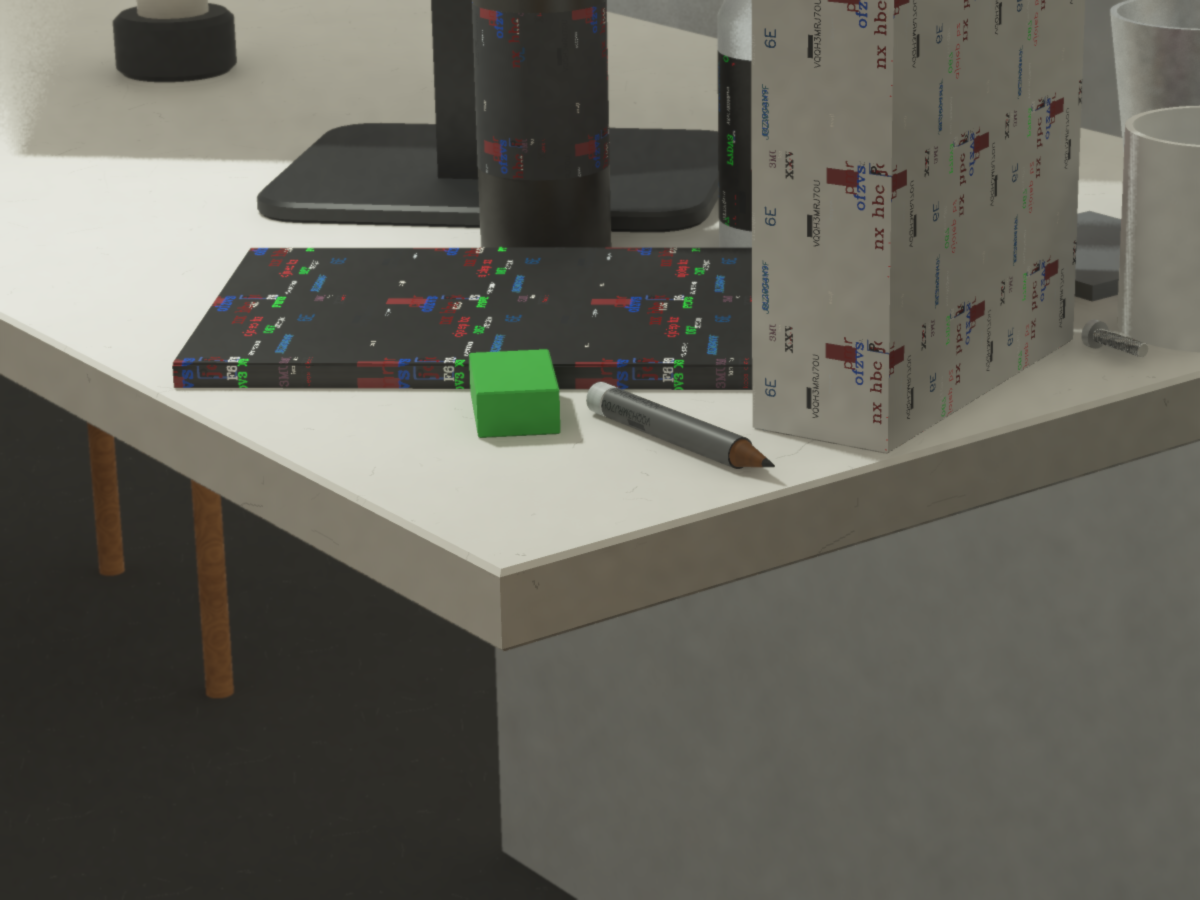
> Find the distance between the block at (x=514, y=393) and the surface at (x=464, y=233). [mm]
293
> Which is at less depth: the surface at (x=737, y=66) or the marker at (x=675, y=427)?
marker at (x=675, y=427)
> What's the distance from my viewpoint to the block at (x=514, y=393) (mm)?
1102
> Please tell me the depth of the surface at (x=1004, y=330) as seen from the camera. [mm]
1148
